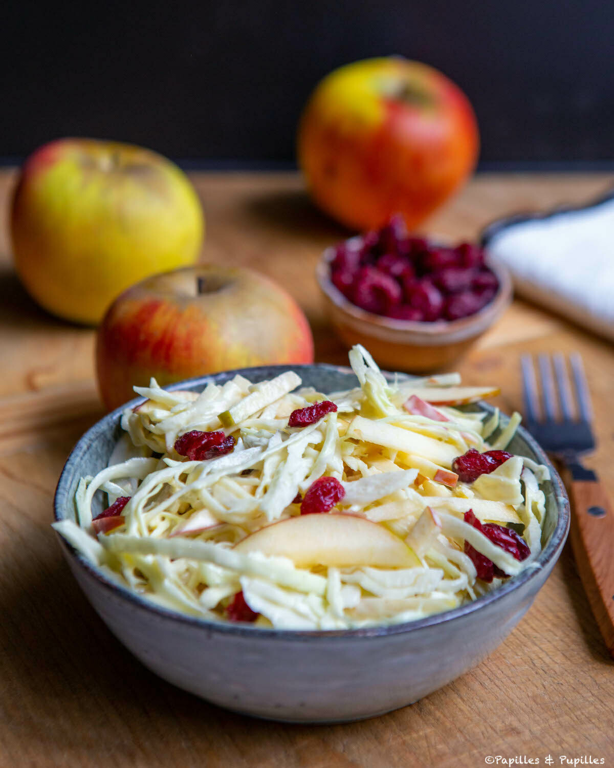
Depth of the yellow apple @ (x=197, y=328) from the viewer, in centimetres?

Looks like 44.8 cm.

Taking depth into account, what's the distance between the wooden bowl of cranberries @ (x=411, y=296) and the gray ceramic bowl @ (x=305, y=657), in centimetres?

Somewhere around 23.9 cm.

Which has more distance from the camera: the apple slice @ (x=331, y=543) or the small wooden bowl @ (x=409, y=333)?

The small wooden bowl is more distant.

